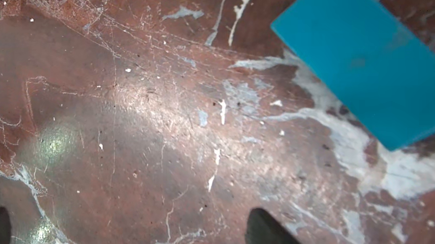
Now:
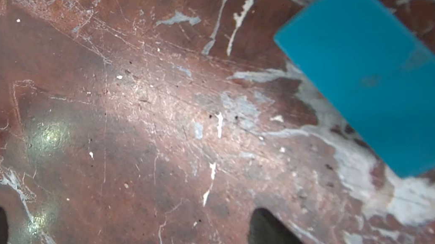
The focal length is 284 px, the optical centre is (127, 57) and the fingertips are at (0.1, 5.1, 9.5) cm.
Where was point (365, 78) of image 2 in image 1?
[355, 60]
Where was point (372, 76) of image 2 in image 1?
[361, 58]
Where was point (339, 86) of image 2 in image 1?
[332, 69]
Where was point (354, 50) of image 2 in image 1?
[343, 34]
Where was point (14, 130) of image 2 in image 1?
[27, 126]
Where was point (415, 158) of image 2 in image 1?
[401, 132]
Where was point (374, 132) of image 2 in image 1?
[364, 110]
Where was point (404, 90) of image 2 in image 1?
[390, 70]
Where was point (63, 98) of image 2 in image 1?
[74, 93]
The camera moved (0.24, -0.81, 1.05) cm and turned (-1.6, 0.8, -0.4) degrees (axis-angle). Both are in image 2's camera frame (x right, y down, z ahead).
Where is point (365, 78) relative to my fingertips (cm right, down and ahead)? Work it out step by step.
Match in image 1: (355, 60)
Lens distortion: small
Corrected for the turn = (355, 60) rotated by (1.6, -0.8, 0.4) degrees = (349, 54)
Shift in y = 54 - 78 = -24 px
Pixels from centre = 54 - 57 = -3 px
Depth = (focal length · move down - pixels from centre · move ahead) / shift = (284 · (-0.81) - (-3) · 1.05) / (-24) = (-230.04 - (-3.15)) / (-24) = -226.89 / (-24) = 9.5 cm
Right of the camera = (x - centre x) · depth / focal length = (365 - 127) · 9.5 / 284 = 8.0 cm
Down from the camera = (y - centre y) · depth / focal length = (78 - 57) · 9.5 / 284 = 0.7 cm
From the fingertips = (right, down, depth) - fingertips = (8.0, 0.7, 9.5) - (0.1, 5.1, 9.5) = (7.9, -4.4, 0.0) cm
Is that point where the fingertips would close? no
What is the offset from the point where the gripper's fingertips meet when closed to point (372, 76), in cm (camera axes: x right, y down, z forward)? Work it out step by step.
Match in image 1: (361, 58)
Lens distortion: small
Corrected for the turn = (361, 58) rotated by (1.6, -0.8, 0.4) degrees = (354, 52)
Shift in y = 52 - 76 = -24 px
Pixels from centre = 52 - 57 = -5 px
Depth = (focal length · move down - pixels from centre · move ahead) / shift = (284 · (-0.81) - (-5) · 1.05) / (-24) = (-230.04 - (-5.25)) / (-24) = -224.79 / (-24) = 9.4 cm
Right of the camera = (x - centre x) · depth / focal length = (372 - 127) · 9.4 / 284 = 8.1 cm
Down from the camera = (y - centre y) · depth / focal length = (76 - 57) · 9.4 / 284 = 0.6 cm
From the fingertips = (right, down, depth) - fingertips = (8.1, 0.6, 9.4) - (0.1, 5.1, 9.5) = (8.0, -4.5, -0.1) cm
Is that point where the fingertips would close? no
